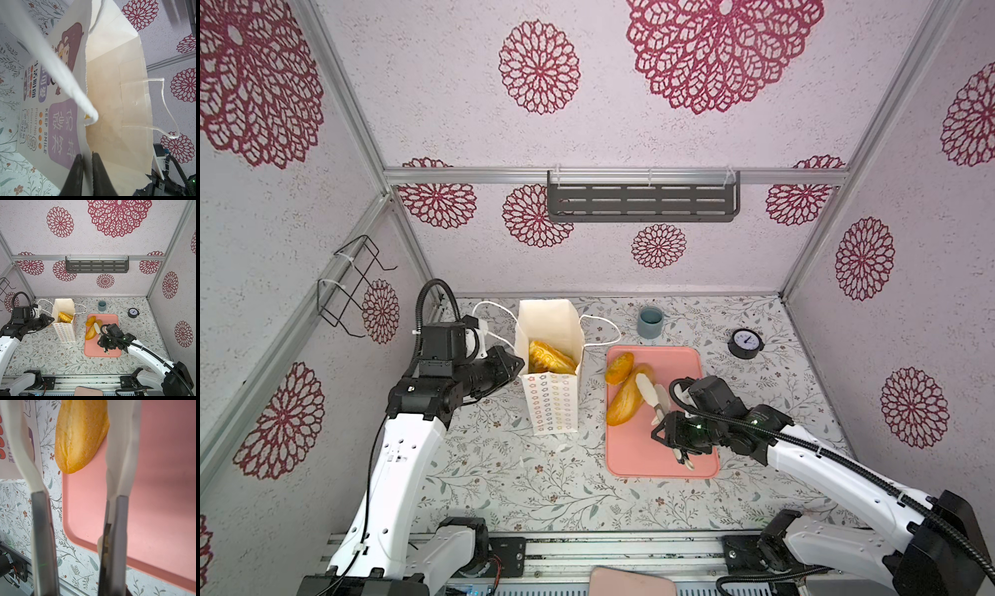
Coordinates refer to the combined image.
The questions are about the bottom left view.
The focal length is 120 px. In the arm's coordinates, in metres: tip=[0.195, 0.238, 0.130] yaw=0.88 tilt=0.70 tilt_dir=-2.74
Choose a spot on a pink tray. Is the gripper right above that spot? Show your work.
Pink tray: pixel (180, 496)
Spot straight below the gripper: (124, 529)
Gap right in the image ≈ 0.062 m
Gap up in the image ≈ 0.051 m
Image right, in the arm's axes = (cos(yaw), sin(yaw)) = (cos(0.88), sin(0.88)) = (0.637, 0.771)
Image up, in the arm's axes = (-sin(yaw), cos(yaw)) = (-0.771, 0.637)
Move = gap right × image right + gap up × image up = 0.062 × (0.637, 0.771) + 0.051 × (-0.771, 0.637) = (0.000, 0.080) m
Goal = tip + move = (0.195, 0.238) + (0.000, 0.080) = (0.195, 0.318) m
Length of the move = √(0.000² + 0.080²) = 0.080 m
Lined up (within 0.02 m)? 0.080 ≥ 0.02, so no
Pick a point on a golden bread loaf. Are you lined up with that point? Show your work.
Golden bread loaf: pixel (78, 437)
Spot straight below the gripper: (124, 529)
Gap right in the image ≈ -0.051 m
Gap up in the image ≈ 0.120 m
Image right, in the arm's axes = (cos(yaw), sin(yaw)) = (cos(0.88), sin(0.88)) = (0.637, 0.771)
Image up, in the arm's axes = (-sin(yaw), cos(yaw)) = (-0.771, 0.637)
Move = gap right × image right + gap up × image up = -0.051 × (0.637, 0.771) + 0.120 × (-0.771, 0.637) = (-0.125, 0.037) m
Goal = tip + move = (0.195, 0.238) + (-0.125, 0.037) = (0.070, 0.275) m
Length of the move = √((-0.125)² + 0.037²) = 0.130 m
Lined up (within 0.02 m)? 0.130 ≥ 0.02, so no
